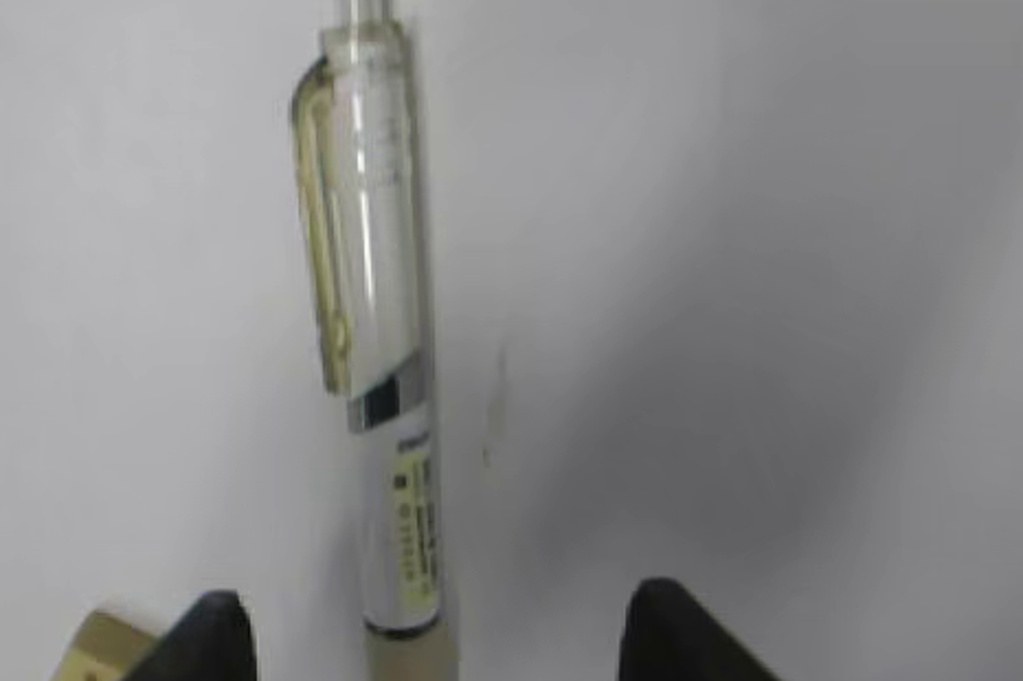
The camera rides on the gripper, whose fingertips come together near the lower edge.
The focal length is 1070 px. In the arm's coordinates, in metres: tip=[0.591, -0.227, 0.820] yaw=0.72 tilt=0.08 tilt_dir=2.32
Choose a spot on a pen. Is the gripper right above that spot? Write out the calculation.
Pen: at (352, 117)
Going straight down, the gripper lands at: (436, 538)
Gap right in the image: about -0.010 m
Gap up in the image: about 0.058 m
Image right, in the arm's axes = (cos(yaw), sin(yaw)) = (cos(0.72), sin(0.72)) = (0.752, 0.659)
Image up, in the arm's axes = (-sin(yaw), cos(yaw)) = (-0.659, 0.752)
Move = gap right * image right + gap up * image up = -0.010 * (0.752, 0.659) + 0.058 * (-0.659, 0.752) = (-0.046, 0.037) m
Goal = tip + move = (0.591, -0.227) + (-0.046, 0.037) = (0.545, -0.190) m
Distance to move = sqrt((-0.046)^2 + 0.037^2) = 0.059 m
Lined up (within 0.02 m)? 0.059 >= 0.02, so no
